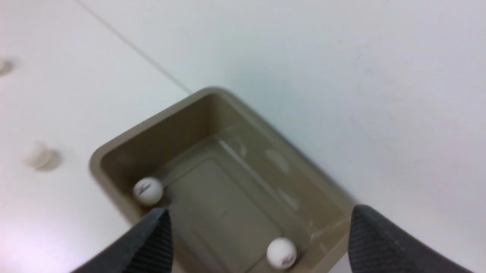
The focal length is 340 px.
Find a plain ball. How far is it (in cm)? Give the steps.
Position in the image: (281, 250)
Edge pixels: (266, 253), (296, 253)
Span in the image = 296 - 266 = 30 px
Real span ≈ 4.2 cm
Depth = focal length × real span / span in the image = 340 × 4.2 / 30 = 47.6 cm
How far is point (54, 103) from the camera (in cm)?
58.5
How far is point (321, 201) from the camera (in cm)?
47.3
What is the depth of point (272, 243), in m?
0.475
